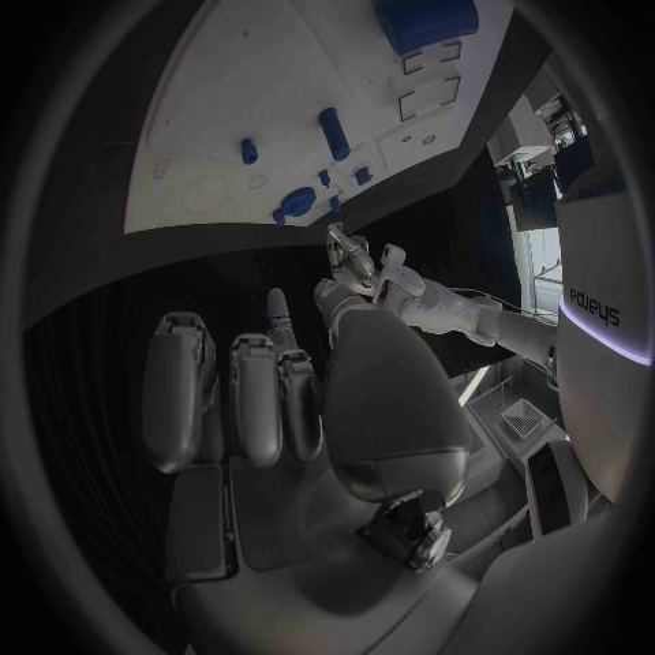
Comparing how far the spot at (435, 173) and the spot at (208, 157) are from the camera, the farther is the spot at (435, 173).
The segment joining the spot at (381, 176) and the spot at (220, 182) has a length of 29.4 cm.
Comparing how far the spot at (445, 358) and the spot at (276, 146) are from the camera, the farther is the spot at (445, 358).
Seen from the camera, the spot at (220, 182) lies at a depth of 15.5 cm.
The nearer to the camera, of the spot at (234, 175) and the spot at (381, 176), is the spot at (234, 175).
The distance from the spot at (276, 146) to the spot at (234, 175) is 5.9 cm.
